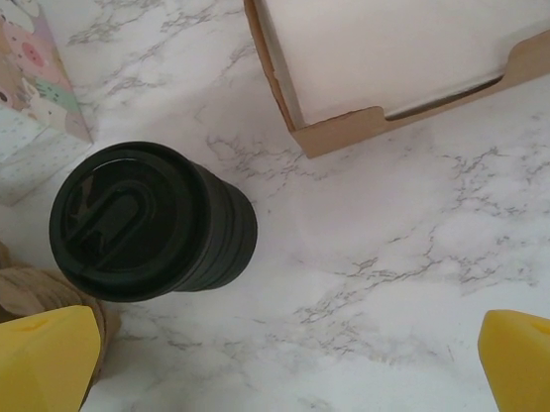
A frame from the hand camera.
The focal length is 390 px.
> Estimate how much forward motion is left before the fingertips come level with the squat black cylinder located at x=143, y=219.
Estimated 10.3cm.
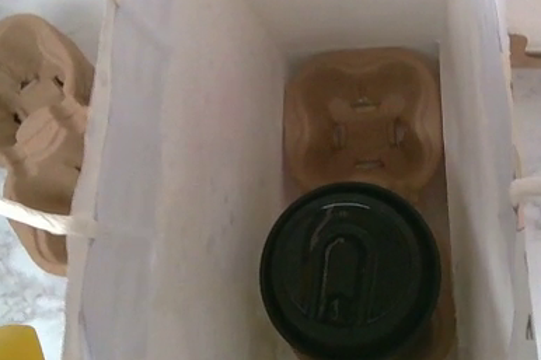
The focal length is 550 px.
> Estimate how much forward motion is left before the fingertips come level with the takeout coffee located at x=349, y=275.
Estimated 13.6cm.
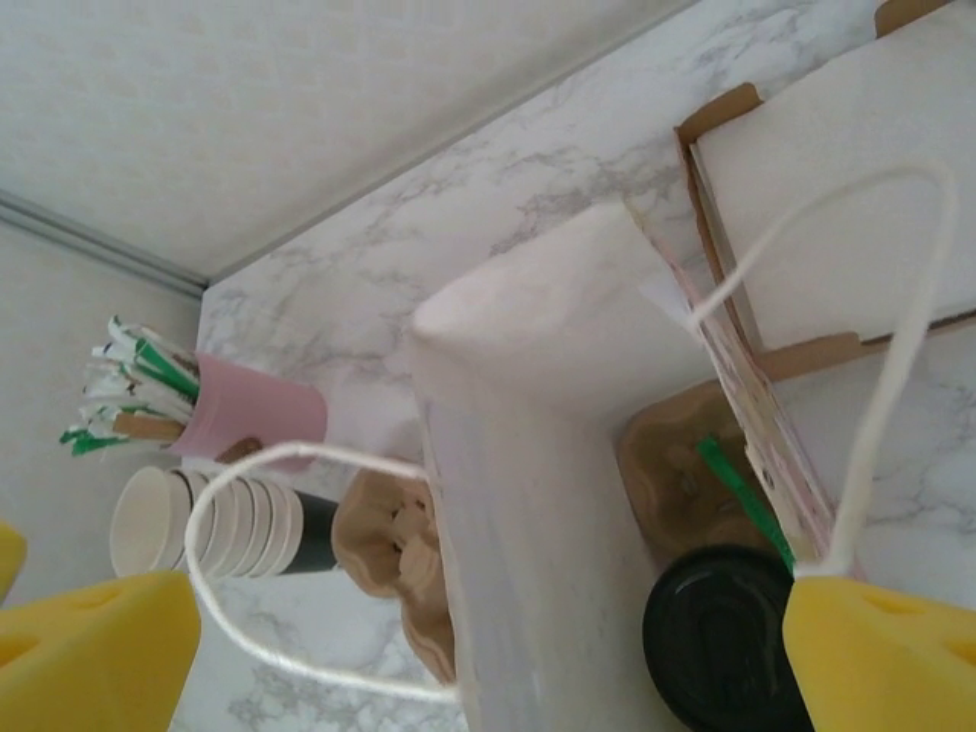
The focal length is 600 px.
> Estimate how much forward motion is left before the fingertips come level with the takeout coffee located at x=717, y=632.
Estimated 12.9cm.
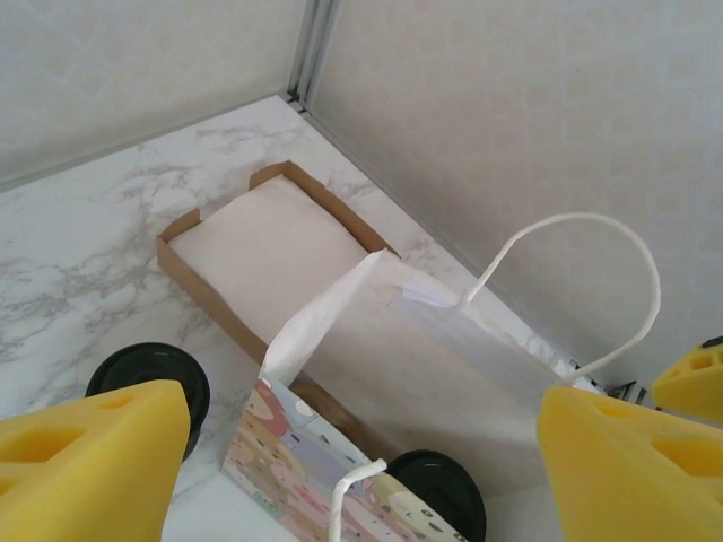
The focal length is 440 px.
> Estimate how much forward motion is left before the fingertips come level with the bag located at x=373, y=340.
Estimated 20.1cm.
